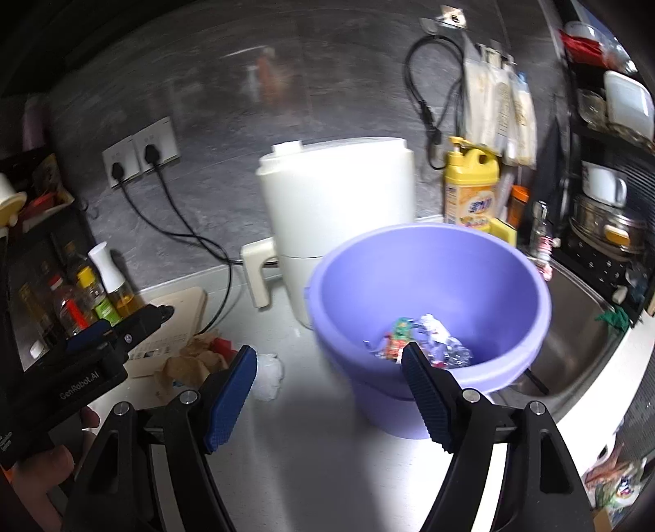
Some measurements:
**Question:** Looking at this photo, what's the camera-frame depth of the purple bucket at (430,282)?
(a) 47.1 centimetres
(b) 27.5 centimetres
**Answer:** (b)

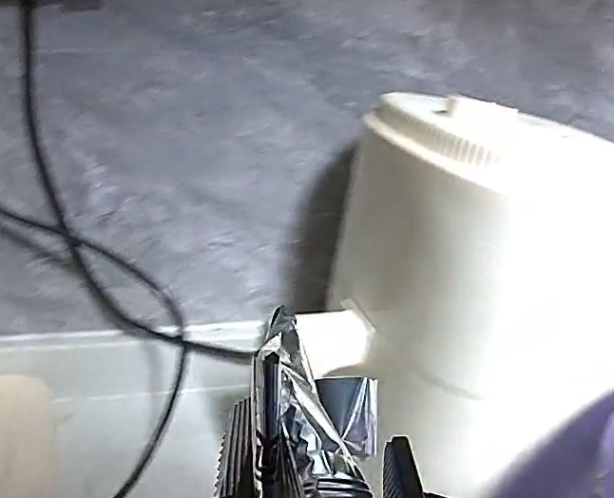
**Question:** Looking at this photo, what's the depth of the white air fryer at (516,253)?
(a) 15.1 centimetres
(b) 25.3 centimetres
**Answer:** (b)

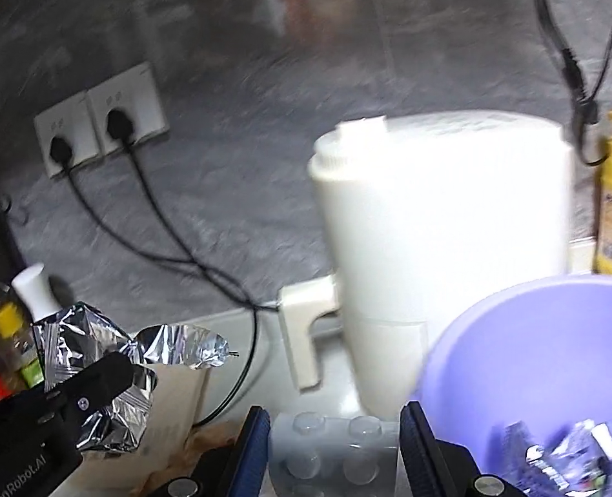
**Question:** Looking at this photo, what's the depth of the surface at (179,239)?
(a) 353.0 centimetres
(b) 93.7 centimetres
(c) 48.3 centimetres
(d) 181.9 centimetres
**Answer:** (c)

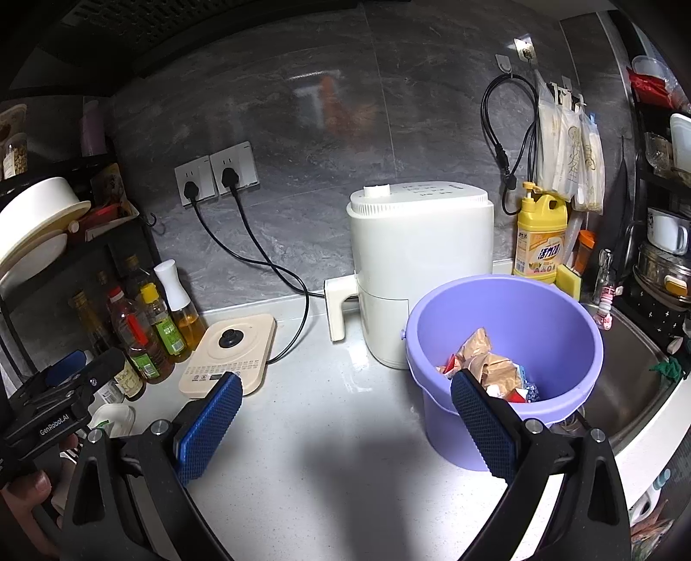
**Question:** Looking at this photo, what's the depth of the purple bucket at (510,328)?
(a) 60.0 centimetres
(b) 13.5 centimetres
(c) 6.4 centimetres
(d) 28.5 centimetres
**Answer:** (d)

